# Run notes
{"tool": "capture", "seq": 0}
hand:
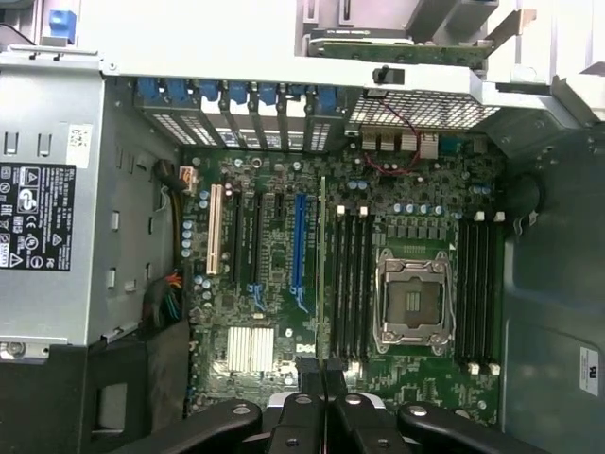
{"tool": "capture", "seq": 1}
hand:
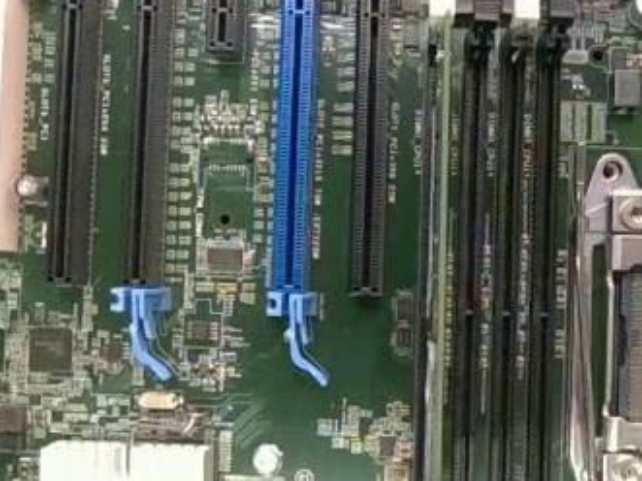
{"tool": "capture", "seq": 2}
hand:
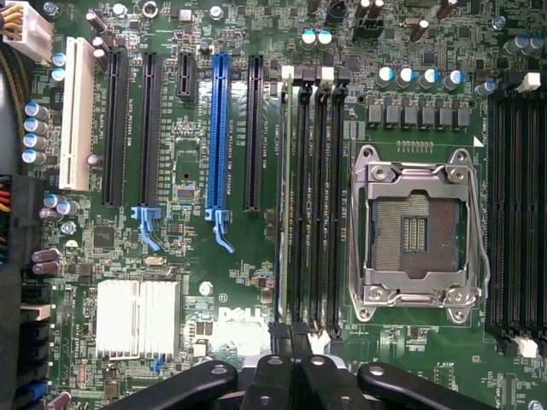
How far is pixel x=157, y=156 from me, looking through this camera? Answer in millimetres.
202
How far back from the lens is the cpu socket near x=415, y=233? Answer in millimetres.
198
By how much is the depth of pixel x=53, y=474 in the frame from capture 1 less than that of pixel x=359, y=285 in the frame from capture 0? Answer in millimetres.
158
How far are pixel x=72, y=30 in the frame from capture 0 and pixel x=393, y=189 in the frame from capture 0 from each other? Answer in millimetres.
289
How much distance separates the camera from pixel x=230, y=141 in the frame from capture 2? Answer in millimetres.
203
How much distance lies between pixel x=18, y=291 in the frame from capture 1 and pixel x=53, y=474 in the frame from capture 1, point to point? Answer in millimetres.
52
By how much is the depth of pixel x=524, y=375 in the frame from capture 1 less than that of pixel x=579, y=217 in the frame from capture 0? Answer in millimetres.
68
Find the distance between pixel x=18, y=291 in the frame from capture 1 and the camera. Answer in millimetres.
224
